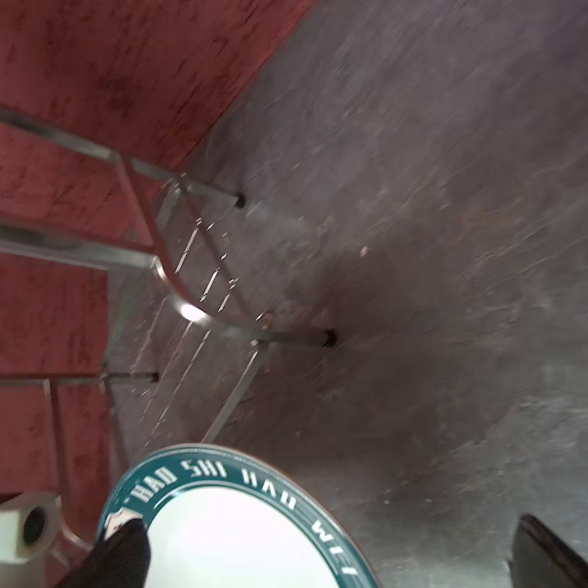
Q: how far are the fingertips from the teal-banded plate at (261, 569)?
12.8 centimeters
